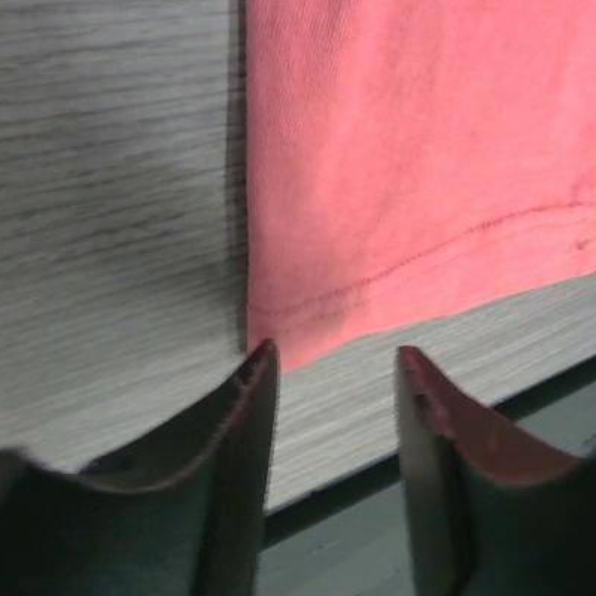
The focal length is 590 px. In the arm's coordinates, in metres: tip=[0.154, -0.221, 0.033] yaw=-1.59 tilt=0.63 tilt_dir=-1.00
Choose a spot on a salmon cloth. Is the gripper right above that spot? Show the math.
Salmon cloth: at (498, 106)
Where the gripper would land: (309, 320)
Error right in the picture ≈ 0.066 m
Error up in the picture ≈ 0.049 m
Picture right, in the arm's axes = (cos(yaw), sin(yaw)) = (cos(-1.59), sin(-1.59)) = (-0.019, -1.000)
Picture up, in the arm's axes = (-sin(yaw), cos(yaw)) = (1.000, -0.019)
Move = error right × picture right + error up × picture up = 0.066 × (-0.019, -1.000) + 0.049 × (1.000, -0.019) = (0.048, -0.067) m
New position = tip + move = (0.154, -0.221) + (0.048, -0.067) = (0.202, -0.288) m
Length of the move = √(0.048² + (-0.067)²) = 0.082 m
Lined up (within 0.02 m)? 0.082 ≥ 0.02, so no
